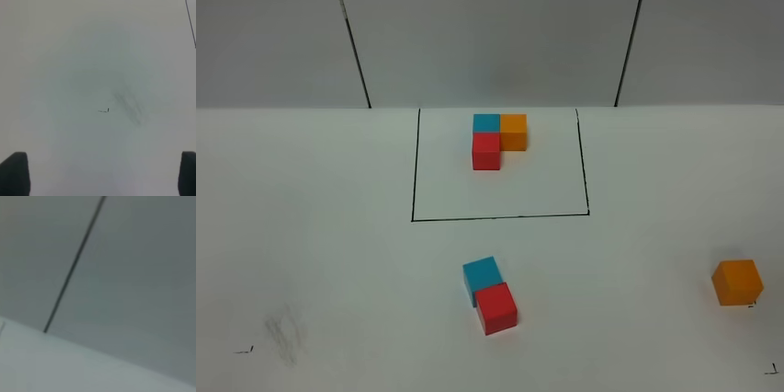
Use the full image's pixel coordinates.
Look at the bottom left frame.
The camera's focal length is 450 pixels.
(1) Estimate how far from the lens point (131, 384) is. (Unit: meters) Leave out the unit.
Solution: 0.700
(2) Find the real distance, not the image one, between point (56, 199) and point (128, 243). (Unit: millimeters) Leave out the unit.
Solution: 102
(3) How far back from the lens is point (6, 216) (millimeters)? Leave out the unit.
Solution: 564
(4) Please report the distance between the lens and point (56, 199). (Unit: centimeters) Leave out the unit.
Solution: 53.2
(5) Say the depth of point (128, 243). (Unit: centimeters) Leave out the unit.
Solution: 56.0
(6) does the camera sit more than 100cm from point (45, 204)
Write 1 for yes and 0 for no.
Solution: 0
